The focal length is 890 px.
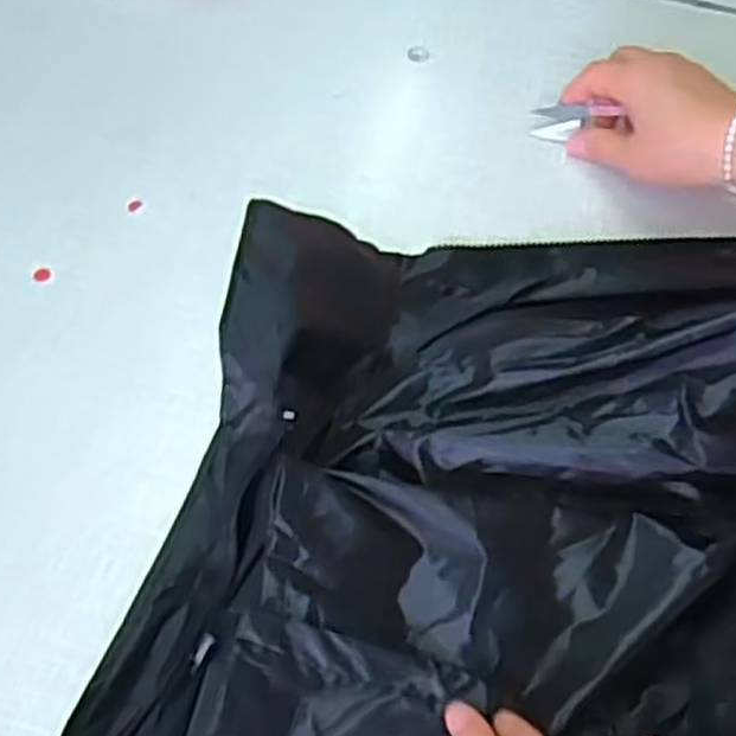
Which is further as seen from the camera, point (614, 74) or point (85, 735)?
point (614, 74)

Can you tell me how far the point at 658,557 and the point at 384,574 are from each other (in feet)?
0.39

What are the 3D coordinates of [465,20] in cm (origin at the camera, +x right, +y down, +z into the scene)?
(6.7, -23.0, 61.0)

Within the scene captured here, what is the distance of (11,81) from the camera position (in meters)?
0.58

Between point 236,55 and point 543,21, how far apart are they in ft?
0.68

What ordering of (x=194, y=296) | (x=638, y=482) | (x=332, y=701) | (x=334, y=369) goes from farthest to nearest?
(x=194, y=296) > (x=334, y=369) > (x=638, y=482) > (x=332, y=701)

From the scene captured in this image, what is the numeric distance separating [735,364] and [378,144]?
25.8 centimetres

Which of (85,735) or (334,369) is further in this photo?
(334,369)

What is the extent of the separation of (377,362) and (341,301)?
0.125ft

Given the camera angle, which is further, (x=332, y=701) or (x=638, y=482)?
(x=638, y=482)

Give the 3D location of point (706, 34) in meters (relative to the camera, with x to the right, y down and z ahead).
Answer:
(0.237, -0.231, 0.623)

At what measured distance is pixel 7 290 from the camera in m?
0.50

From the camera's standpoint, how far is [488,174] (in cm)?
54.3

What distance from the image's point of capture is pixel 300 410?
423 mm

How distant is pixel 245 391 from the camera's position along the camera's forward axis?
42.7cm

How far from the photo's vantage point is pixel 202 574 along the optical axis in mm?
399

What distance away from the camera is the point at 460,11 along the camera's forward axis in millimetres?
617

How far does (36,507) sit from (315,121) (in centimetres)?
28.6

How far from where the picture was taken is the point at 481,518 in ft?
1.28

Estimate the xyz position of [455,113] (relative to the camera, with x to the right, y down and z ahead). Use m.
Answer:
(0.056, -0.158, 0.568)

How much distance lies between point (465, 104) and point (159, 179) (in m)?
0.19

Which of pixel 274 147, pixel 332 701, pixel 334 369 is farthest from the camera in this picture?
pixel 274 147

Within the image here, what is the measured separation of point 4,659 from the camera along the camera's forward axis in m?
0.40
